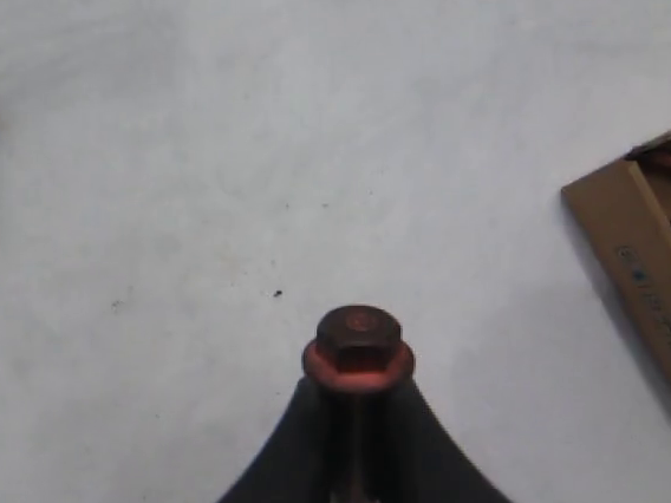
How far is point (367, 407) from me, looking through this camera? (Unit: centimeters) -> Approx. 9.2 centimeters.
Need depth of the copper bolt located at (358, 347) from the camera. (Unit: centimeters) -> Approx. 9.1 centimeters.
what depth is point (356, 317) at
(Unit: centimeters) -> Approx. 9.9 centimeters.
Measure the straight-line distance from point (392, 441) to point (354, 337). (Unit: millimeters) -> Approx. 17 millimeters.
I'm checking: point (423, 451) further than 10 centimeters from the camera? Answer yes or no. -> No.
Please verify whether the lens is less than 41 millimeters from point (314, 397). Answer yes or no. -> No.
